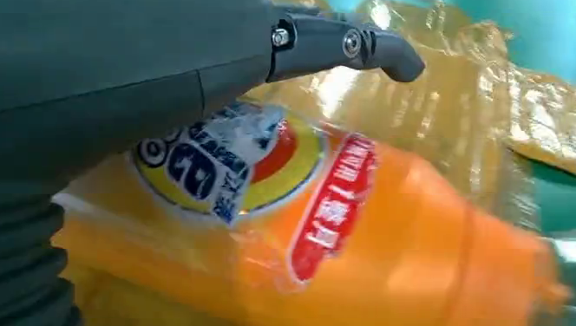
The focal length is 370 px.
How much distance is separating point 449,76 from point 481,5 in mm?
180

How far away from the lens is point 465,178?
0.723 feet

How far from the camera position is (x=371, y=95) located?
270mm

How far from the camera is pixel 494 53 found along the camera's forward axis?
0.33 meters

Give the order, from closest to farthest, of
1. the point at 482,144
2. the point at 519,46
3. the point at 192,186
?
1. the point at 192,186
2. the point at 482,144
3. the point at 519,46

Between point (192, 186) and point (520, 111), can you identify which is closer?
point (192, 186)

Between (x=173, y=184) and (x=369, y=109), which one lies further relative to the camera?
(x=369, y=109)

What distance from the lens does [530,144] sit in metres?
0.24

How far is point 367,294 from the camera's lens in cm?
11.4

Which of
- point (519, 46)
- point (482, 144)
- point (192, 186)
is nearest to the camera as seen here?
point (192, 186)

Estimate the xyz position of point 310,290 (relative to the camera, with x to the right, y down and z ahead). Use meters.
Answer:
(0.007, 0.041, 0.117)

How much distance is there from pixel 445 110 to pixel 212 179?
7.92 inches

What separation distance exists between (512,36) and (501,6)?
0.07 m

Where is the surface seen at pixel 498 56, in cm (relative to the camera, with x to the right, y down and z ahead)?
(19.0, -9.6, 32.1)

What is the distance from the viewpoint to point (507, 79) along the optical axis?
298mm

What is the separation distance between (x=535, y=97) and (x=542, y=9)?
211 millimetres

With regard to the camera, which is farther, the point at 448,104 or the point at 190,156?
the point at 448,104

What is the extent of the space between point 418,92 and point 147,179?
21.6 cm

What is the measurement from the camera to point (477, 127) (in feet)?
0.83

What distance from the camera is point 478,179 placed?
0.723ft

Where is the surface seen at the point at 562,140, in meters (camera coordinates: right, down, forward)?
(0.198, -0.017, 0.251)

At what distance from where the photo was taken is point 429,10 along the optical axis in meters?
0.38

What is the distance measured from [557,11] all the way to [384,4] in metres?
0.22
